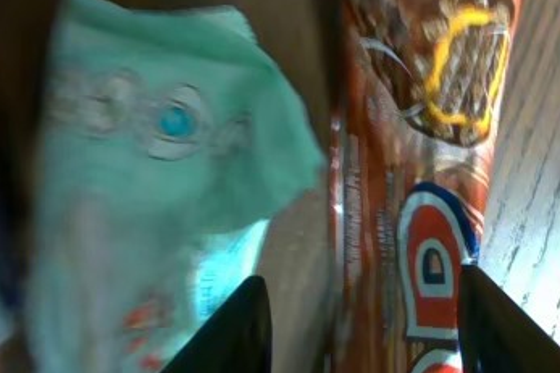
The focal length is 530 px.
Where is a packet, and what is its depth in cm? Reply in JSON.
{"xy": [181, 150], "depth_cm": 9.6}
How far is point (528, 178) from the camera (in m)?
0.141
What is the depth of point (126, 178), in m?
0.097
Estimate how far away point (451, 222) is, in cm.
11.1
